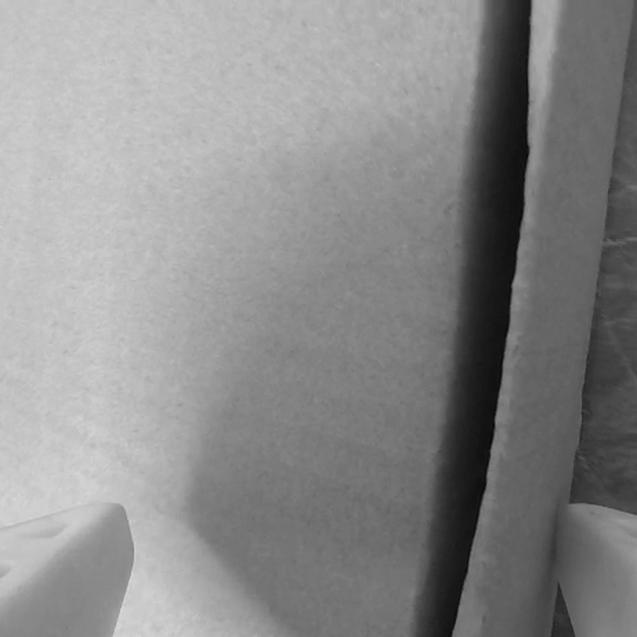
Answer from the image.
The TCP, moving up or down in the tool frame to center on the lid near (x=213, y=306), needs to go 2.7 centimetres up.
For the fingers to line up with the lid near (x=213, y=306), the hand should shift 2.7 centimetres left.
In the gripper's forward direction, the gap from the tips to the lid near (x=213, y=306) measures 3.4 centimetres.
